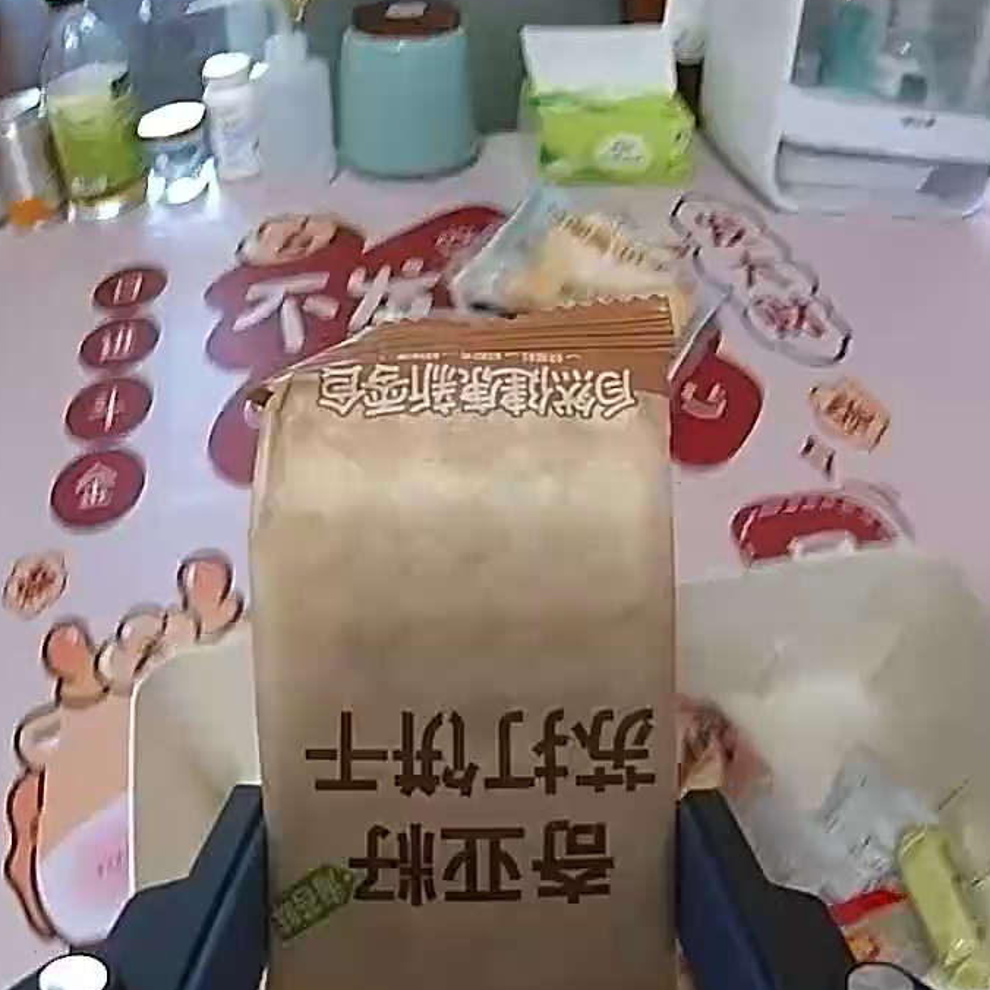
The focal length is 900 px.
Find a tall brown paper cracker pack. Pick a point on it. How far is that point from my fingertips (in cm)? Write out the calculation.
Where the fingertips would meet: pixel (462, 818), depth ≈ 13.1 cm
Tall brown paper cracker pack: pixel (464, 706), depth ≈ 11.0 cm
Ahead = object depth - fingertip depth = 11.0 - 13.1 = -2.1 cm
Right of the fingertips ≈ 0.0 cm
Down from the fingertips ≈ -2.0 cm
Total distance = √(ahead² + right² + down²) = √((-2.1)² + 0.0² + (-2.0)²) = 2.9 cm
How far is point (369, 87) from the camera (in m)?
0.60
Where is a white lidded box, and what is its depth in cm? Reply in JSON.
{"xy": [876, 31], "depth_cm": 53.8}
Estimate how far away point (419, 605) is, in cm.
11.3
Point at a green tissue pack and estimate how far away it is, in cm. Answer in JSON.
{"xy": [607, 125], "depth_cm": 62.6}
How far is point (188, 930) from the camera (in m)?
0.08
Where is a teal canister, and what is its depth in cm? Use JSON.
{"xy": [409, 91], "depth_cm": 60.4}
